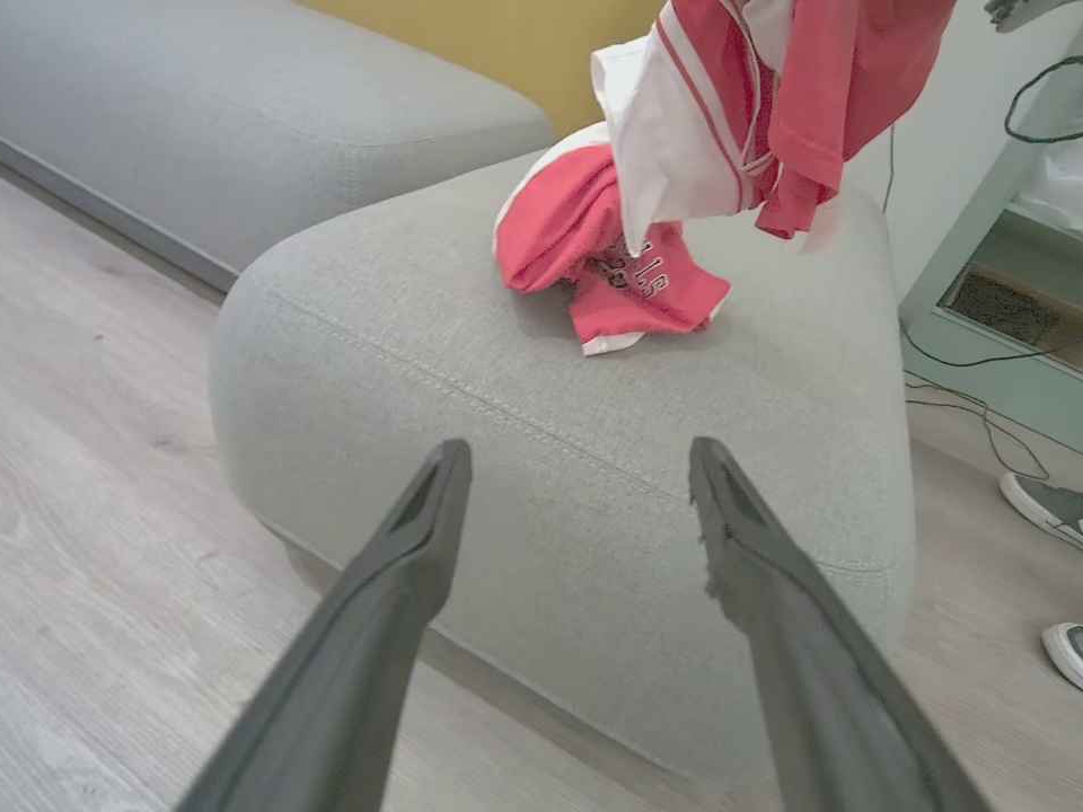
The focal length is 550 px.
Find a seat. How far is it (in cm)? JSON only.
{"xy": [554, 373], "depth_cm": 36.1}
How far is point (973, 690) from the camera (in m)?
0.67
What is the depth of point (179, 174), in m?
0.72
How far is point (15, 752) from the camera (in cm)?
39.6
